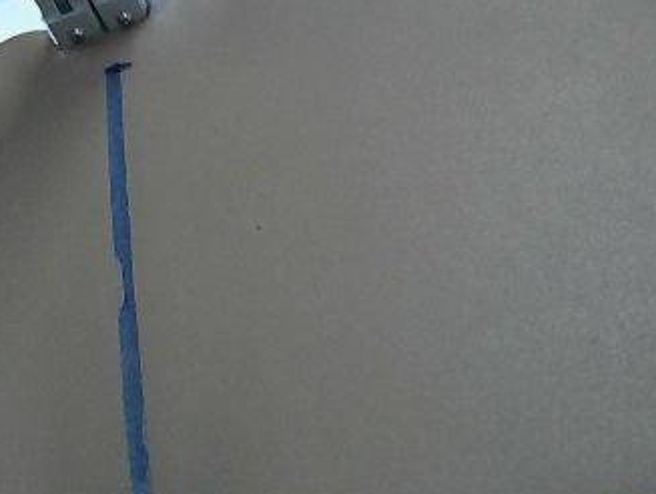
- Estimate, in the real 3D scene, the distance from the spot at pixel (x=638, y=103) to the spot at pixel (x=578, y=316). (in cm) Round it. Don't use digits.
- twelve centimetres
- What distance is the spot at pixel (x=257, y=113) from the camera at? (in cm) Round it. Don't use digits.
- fifty-two centimetres
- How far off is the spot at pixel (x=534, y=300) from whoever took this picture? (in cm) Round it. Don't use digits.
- forty-one centimetres
